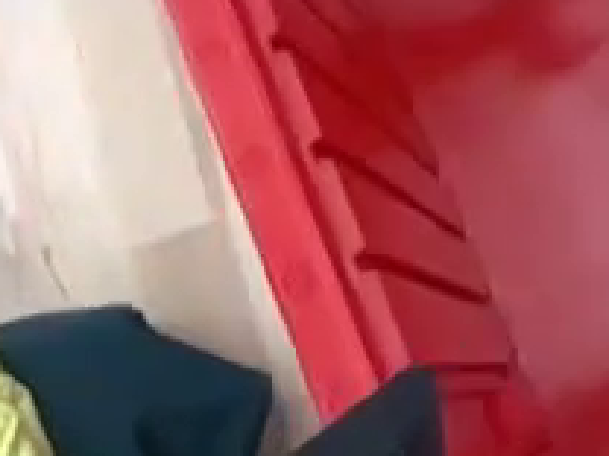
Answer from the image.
Prompt: What's farther from the viewpoint: the spot at 197,217 or the spot at 165,346?
[a] the spot at 197,217
[b] the spot at 165,346
Response: [a]

Prompt: Would you say the spot at 551,434 is behind the spot at 156,89, depth-wise, from the camera's view?
[a] No
[b] Yes
Response: [a]

Prompt: How far does the spot at 115,308 lie from the point of view of this shot?
[a] 0.138 m
[b] 0.742 m
[c] 0.242 m
[d] 0.423 m
Response: [d]

Prompt: Give me the direct distance from the spot at 592,1 to the spot at 165,346.
[a] 0.433 m
[b] 0.132 m
[c] 0.784 m
[d] 0.239 m
Response: [d]

